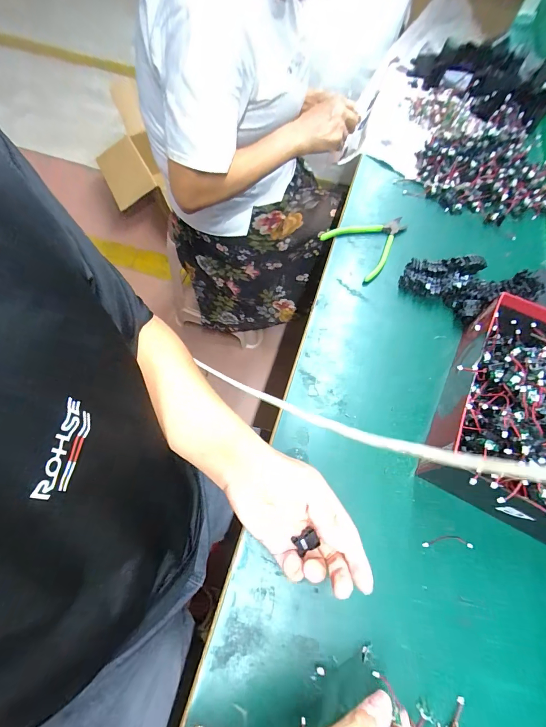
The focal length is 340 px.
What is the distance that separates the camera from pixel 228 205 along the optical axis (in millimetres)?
764

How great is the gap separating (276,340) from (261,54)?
30.50 inches

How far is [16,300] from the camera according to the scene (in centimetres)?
19.1

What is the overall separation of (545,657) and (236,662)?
29.9 centimetres

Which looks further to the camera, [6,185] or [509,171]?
[509,171]

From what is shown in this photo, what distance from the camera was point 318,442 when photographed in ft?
1.395

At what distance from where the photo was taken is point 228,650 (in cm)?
32.7

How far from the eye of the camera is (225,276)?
96.7 cm

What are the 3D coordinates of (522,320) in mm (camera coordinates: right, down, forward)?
(319, -55, 433)

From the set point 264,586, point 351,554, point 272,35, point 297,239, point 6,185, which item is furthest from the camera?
point 297,239

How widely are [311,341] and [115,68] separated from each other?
1.939m

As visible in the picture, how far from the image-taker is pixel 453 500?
0.392 m

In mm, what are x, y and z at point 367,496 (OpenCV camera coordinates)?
(112, 159, 403)

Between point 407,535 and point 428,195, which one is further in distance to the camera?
point 428,195

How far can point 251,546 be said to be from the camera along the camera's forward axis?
369 millimetres

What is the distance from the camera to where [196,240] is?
0.865m

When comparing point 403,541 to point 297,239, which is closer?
point 403,541

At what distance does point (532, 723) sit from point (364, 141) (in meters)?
0.843

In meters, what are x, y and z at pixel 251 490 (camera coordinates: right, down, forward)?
(-0.020, 0.119, 0.319)

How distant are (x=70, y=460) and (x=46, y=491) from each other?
0.88 inches

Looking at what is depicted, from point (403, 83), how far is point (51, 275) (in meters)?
0.895

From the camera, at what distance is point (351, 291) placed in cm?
51.7

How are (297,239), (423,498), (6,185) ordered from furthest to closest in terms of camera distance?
1. (297,239)
2. (423,498)
3. (6,185)
